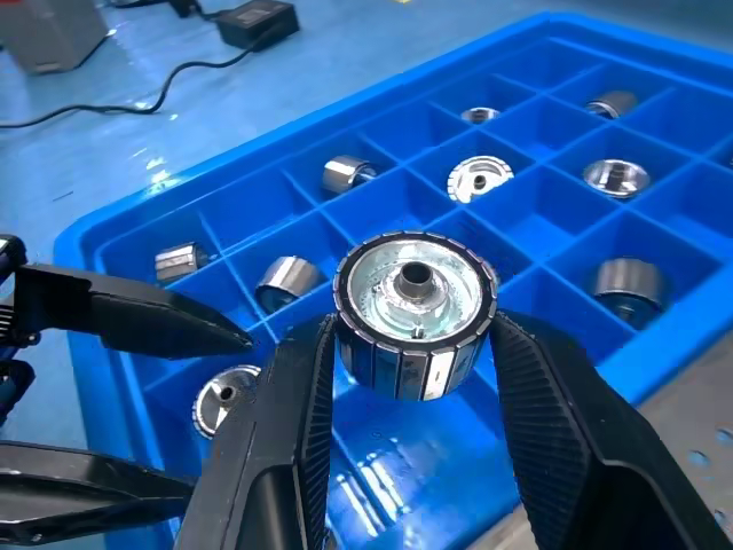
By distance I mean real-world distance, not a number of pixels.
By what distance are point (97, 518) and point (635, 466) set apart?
0.109 meters

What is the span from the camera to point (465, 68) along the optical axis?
0.911ft

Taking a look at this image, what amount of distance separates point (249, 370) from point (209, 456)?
124 millimetres

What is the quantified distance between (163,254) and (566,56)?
0.272 metres

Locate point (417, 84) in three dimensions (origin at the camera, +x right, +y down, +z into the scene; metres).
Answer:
(0.036, -0.113, 0.267)

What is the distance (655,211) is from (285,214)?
0.192m

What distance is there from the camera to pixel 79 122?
45.1 centimetres

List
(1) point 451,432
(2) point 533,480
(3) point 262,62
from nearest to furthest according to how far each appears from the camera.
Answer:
(2) point 533,480 < (1) point 451,432 < (3) point 262,62

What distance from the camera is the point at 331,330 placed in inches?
3.68

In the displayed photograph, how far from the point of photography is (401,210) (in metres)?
0.252

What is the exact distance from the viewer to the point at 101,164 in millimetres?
390

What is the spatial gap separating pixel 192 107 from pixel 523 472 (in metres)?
0.442

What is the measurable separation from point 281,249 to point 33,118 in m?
0.426

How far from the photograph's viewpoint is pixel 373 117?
0.862ft

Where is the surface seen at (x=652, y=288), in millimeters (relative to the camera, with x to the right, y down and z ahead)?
(118, 5, 177)

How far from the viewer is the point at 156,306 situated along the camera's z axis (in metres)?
0.145

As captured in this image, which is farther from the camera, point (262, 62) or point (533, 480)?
point (262, 62)

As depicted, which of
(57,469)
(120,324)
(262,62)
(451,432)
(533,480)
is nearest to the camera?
(533,480)

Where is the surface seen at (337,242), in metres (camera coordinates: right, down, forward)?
(-0.010, -0.016, 0.228)

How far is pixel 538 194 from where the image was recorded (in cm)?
23.6

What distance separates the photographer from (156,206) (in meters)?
0.224

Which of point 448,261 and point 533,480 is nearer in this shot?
point 533,480

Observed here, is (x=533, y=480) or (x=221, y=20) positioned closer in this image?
(x=533, y=480)
